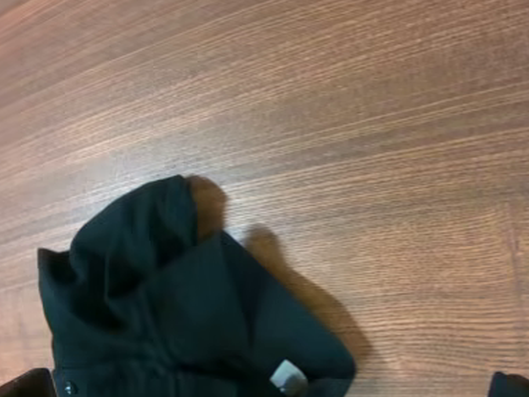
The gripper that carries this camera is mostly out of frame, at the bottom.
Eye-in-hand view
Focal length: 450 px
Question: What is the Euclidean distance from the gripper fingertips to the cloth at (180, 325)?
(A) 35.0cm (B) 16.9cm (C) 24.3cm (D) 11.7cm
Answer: C

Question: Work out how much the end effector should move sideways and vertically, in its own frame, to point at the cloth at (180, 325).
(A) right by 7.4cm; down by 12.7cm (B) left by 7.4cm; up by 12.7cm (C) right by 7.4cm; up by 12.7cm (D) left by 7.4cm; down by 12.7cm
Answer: D

